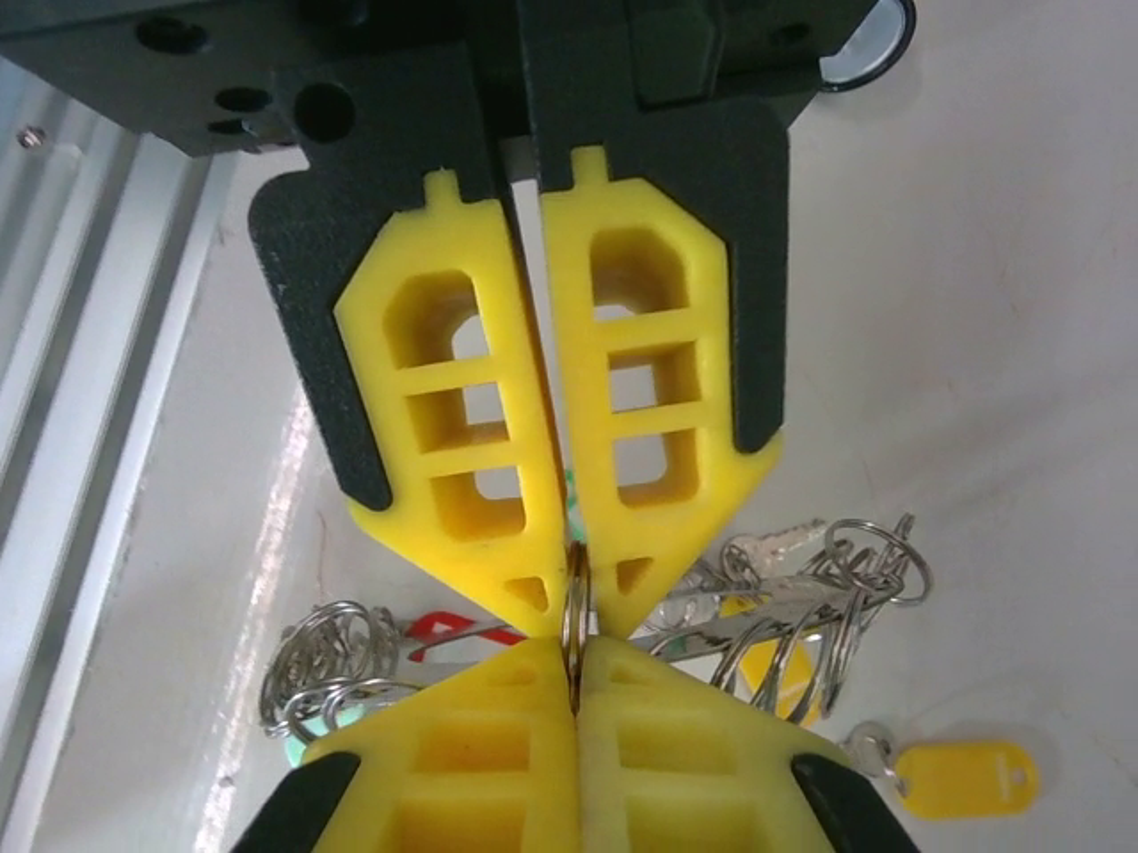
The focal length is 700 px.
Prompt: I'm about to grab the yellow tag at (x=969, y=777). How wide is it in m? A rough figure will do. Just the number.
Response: 0.02

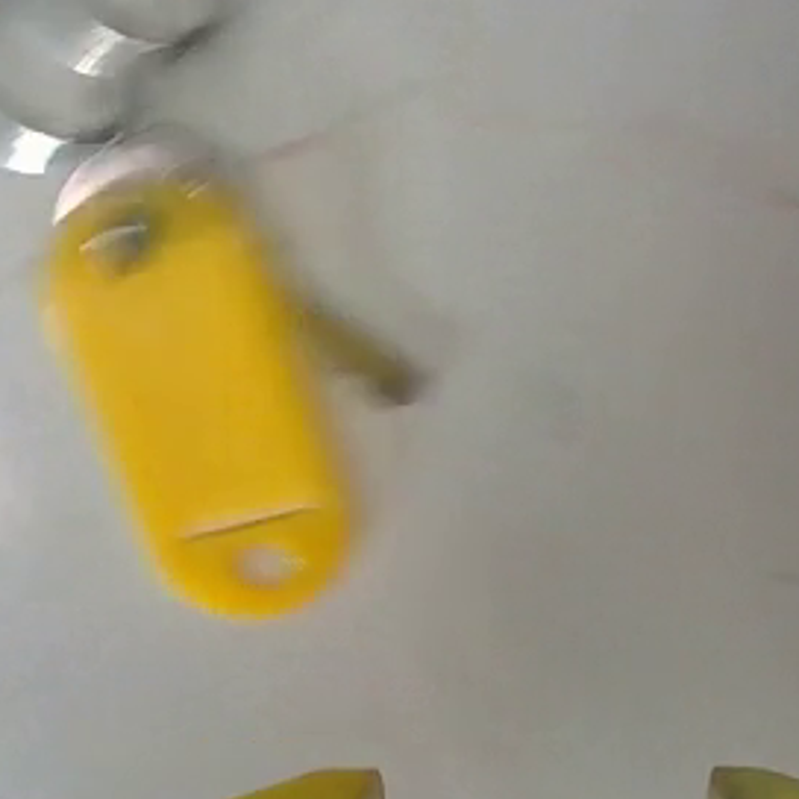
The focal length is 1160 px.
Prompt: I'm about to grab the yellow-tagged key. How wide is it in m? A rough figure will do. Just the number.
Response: 0.02

